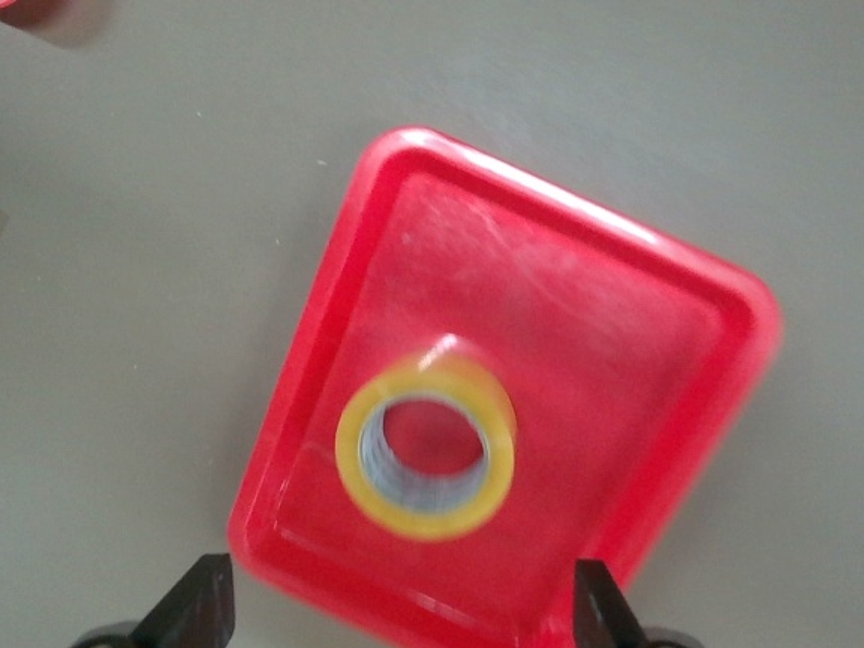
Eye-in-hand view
| dist the tray at column 593, row 315 to the tape at column 426, row 443 | 145 mm. |
| depth reading for the tray | 369 mm. |
| the tray breadth | 265 mm. |
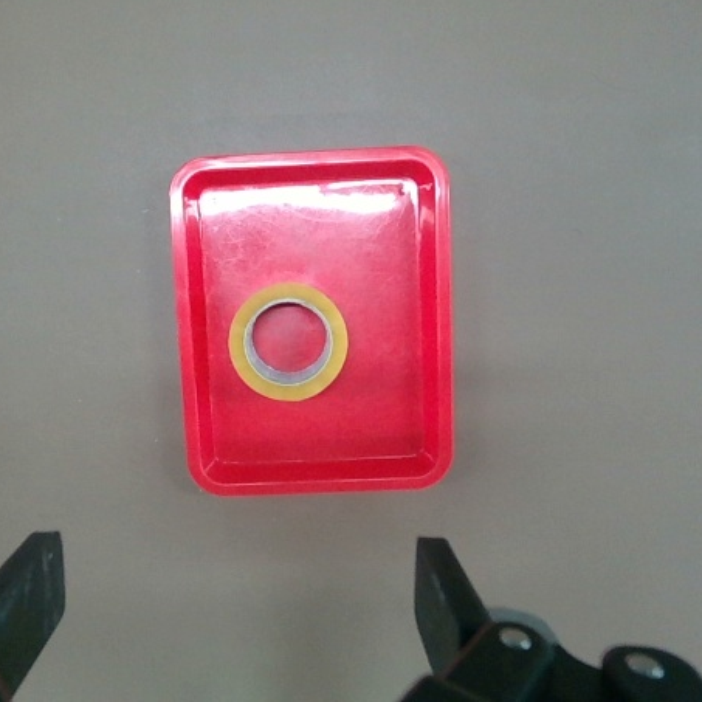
| depth reading for the tray | 617 mm. |
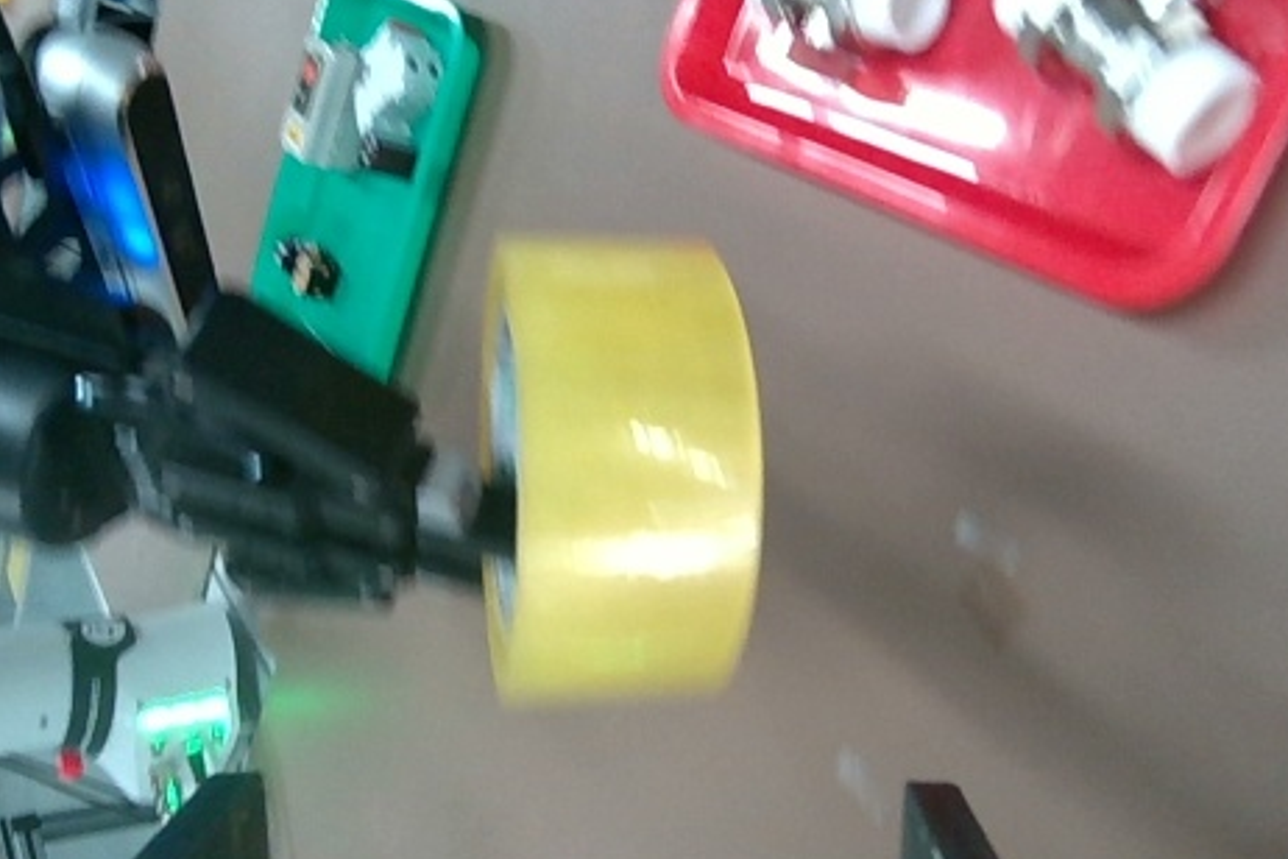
| depth reading for the tape | 272 mm. |
